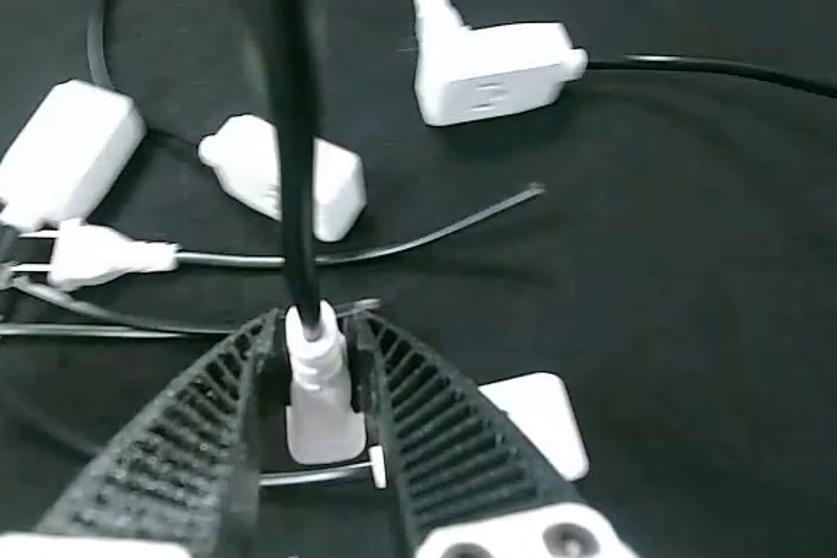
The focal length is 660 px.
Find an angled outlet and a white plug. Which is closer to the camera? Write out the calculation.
Angled outlet: at (495, 67), depth ≈ 22.4 cm
White plug: at (319, 409), depth ≈ 12.6 cm
Comparison: 12.6 < 22.4
Closer: white plug
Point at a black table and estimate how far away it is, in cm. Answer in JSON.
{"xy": [691, 268], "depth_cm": 21.6}
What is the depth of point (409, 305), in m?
0.22
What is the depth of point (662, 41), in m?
0.26
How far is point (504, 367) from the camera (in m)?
0.21
